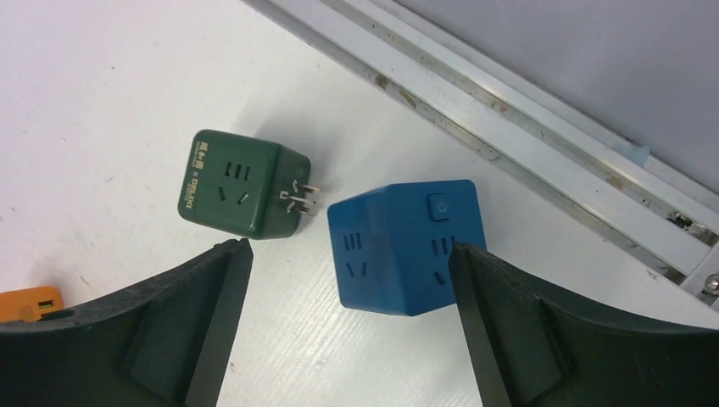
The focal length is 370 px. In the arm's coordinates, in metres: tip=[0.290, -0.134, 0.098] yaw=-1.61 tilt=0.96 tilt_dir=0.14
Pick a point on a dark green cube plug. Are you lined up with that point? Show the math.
Dark green cube plug: pixel (242, 197)
Going straight down, the gripper lands at: (362, 245)
Gap right in the image ≈ -0.072 m
Gap up in the image ≈ 0.025 m
Image right, in the arm's axes = (cos(yaw), sin(yaw)) = (cos(-1.61), sin(-1.61)) = (-0.039, -0.999)
Image up, in the arm's axes = (-sin(yaw), cos(yaw)) = (0.999, -0.039)
Move = gap right × image right + gap up × image up = -0.072 × (-0.039, -0.999) + 0.025 × (0.999, -0.039) = (0.028, 0.071) m
New position = tip + move = (0.290, -0.134) + (0.028, 0.071) = (0.318, -0.063) m
Length of the move = √(0.028² + 0.071²) = 0.076 m
Lined up (within 0.02 m)? 0.076 ≥ 0.02, so no
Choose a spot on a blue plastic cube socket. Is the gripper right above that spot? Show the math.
Blue plastic cube socket: pixel (407, 246)
Going straight down, the gripper lands at: (362, 245)
Gap right in the image ≈ 0.022 m
Gap up in the image ≈ 0.001 m
Image right, in the arm's axes = (cos(yaw), sin(yaw)) = (cos(-1.61), sin(-1.61)) = (-0.039, -0.999)
Image up, in the arm's axes = (-sin(yaw), cos(yaw)) = (0.999, -0.039)
Move = gap right × image right + gap up × image up = 0.022 × (-0.039, -0.999) + 0.001 × (0.999, -0.039) = (0.000, -0.022) m
New position = tip + move = (0.290, -0.134) + (0.000, -0.022) = (0.290, -0.156) m
Length of the move = √(0.000² + (-0.022)²) = 0.022 m
Lined up (within 0.02 m)? 0.022 ≥ 0.02, so no
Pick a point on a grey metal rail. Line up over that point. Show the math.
Grey metal rail: pixel (526, 136)
Going straight down, the gripper lands at: (362, 245)
Gap right in the image ≈ 0.091 m
Gap up in the image ≈ 0.070 m
Image right, in the arm's axes = (cos(yaw), sin(yaw)) = (cos(-1.61), sin(-1.61)) = (-0.039, -0.999)
Image up, in the arm's axes = (-sin(yaw), cos(yaw)) = (0.999, -0.039)
Move = gap right × image right + gap up × image up = 0.091 × (-0.039, -0.999) + 0.070 × (0.999, -0.039) = (0.066, -0.094) m
New position = tip + move = (0.290, -0.134) + (0.066, -0.094) = (0.356, -0.228) m
Length of the move = √(0.066² + (-0.094)²) = 0.115 m
Lined up to begin with (within 0.02 m)? 0.115 ≥ 0.02, so no
